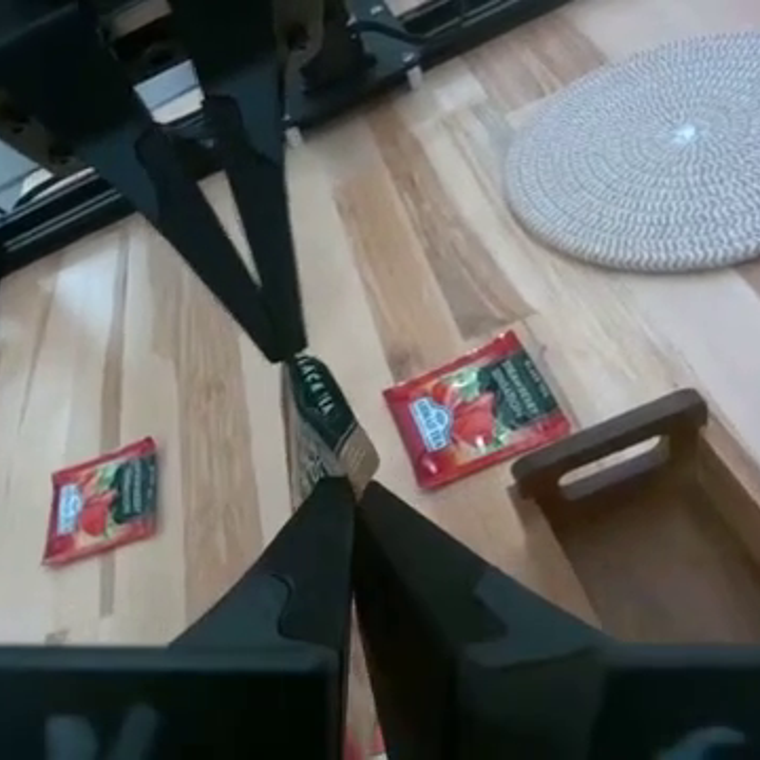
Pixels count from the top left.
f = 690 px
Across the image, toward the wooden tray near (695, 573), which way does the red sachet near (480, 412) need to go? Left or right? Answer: right
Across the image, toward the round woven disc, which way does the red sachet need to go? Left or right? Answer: right
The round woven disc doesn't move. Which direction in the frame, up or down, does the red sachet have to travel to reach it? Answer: up
